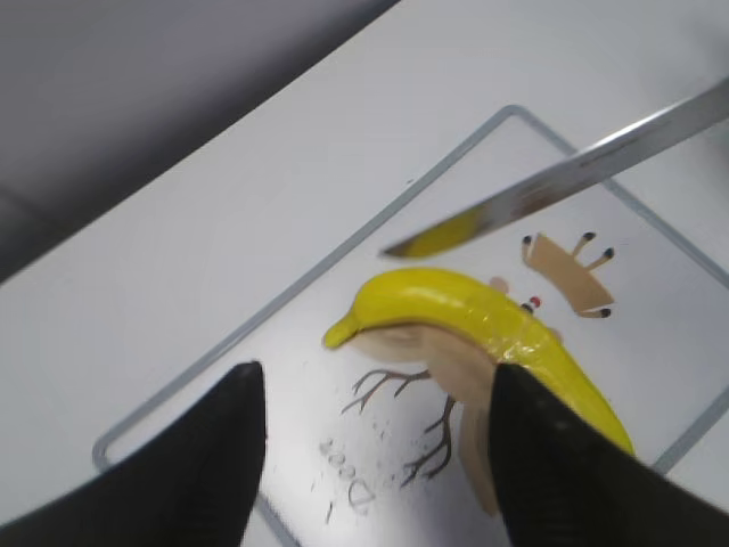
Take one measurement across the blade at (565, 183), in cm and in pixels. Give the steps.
Physical size ≈ 2.2 cm
Edge pixels: (556, 165), (571, 195)
Size in the image = √((571 − 556)² + (195 − 165)²) = 34 px
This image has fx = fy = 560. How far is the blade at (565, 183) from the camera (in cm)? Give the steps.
Distance = focal length × physical size ÷ size in the image = 560 × 2.2 ÷ 34 = 36.2 cm
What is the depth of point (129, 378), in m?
0.351
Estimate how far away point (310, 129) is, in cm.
38.8
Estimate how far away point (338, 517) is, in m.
0.316
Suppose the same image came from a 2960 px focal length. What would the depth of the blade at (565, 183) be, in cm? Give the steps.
Distance = focal length × physical size ÷ size in the image = 2960 × 2.2 ÷ 34 = 191.5 cm
